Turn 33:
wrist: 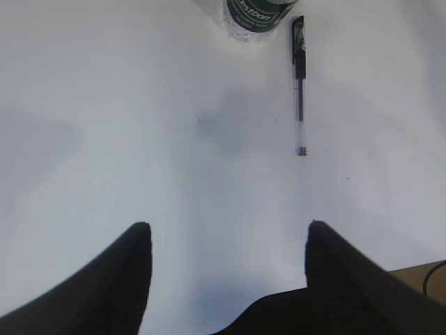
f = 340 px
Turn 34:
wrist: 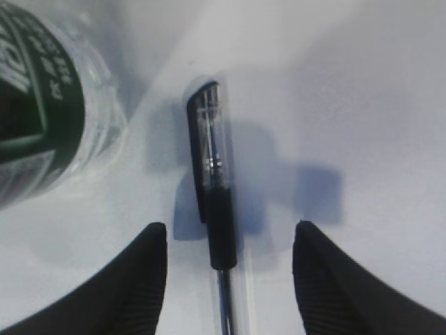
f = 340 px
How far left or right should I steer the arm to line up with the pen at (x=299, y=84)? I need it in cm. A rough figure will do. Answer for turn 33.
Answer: right by 8 cm
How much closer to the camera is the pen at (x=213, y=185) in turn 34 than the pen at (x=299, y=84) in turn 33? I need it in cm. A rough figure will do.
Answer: 25 cm
